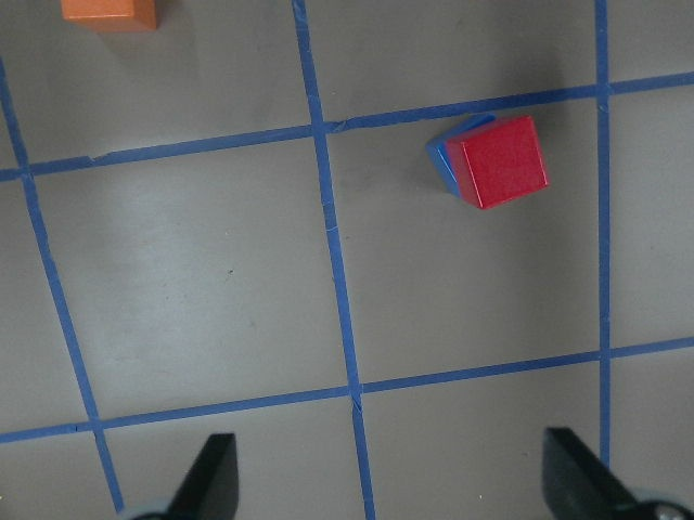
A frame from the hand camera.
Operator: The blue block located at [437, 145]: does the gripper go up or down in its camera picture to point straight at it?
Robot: up
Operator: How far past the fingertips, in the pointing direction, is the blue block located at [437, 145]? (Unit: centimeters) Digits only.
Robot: 23.4
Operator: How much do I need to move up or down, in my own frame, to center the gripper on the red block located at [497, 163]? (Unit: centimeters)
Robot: up: 10.2
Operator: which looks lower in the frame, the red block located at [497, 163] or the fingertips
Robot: the fingertips
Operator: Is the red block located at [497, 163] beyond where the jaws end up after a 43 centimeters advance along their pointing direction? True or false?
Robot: false
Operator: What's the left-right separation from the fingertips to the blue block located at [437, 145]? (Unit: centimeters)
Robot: right: 5.4
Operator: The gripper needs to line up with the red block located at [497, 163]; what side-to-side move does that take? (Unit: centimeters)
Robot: right: 8.5
